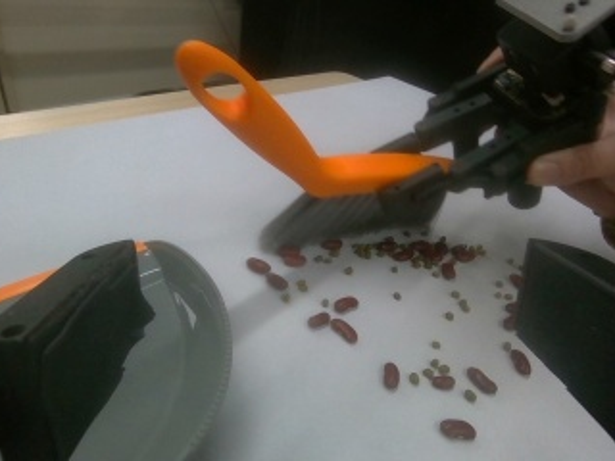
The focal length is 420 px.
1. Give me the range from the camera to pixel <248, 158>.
38.1 centimetres
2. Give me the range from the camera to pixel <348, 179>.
23.6 centimetres
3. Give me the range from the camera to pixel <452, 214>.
36.2 centimetres
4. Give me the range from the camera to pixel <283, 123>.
19.5 centimetres
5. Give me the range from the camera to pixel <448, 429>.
19.5 centimetres
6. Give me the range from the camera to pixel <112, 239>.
26.0 centimetres
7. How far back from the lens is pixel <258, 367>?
20.5 centimetres
